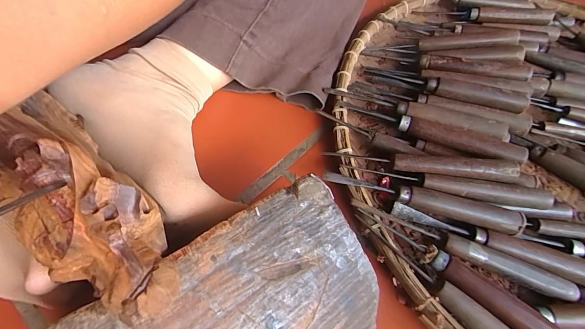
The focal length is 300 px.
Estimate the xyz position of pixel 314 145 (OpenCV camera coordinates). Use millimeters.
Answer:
(23, -20, 314)

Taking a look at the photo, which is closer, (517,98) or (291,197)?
(291,197)

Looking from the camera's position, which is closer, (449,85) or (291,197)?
(291,197)

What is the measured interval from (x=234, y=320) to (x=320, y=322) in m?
0.056

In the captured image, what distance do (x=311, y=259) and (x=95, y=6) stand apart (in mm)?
180

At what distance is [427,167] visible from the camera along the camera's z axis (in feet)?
0.881

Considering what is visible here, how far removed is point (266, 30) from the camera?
12.37 inches

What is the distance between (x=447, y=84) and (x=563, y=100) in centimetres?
16.9

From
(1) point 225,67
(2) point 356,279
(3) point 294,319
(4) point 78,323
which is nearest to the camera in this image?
(4) point 78,323

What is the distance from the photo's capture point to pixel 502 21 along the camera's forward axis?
419 millimetres

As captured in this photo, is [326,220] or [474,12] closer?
[326,220]

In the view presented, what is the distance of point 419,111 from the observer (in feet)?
0.991

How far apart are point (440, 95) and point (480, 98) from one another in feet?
0.127

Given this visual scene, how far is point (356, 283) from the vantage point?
20.5 centimetres

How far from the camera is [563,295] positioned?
23.9 centimetres

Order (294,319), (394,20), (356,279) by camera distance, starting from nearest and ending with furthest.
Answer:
1. (294,319)
2. (356,279)
3. (394,20)

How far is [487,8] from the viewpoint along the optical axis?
430 mm

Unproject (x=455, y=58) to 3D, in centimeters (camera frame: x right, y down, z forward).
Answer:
(19.0, -12.3, 34.9)

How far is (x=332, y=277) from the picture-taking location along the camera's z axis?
0.650ft

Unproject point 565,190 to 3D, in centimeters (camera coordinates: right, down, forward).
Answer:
(28.4, 2.7, 31.3)

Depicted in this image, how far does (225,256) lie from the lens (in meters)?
0.176

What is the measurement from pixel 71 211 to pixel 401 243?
0.773 ft

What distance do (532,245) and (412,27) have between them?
299 millimetres
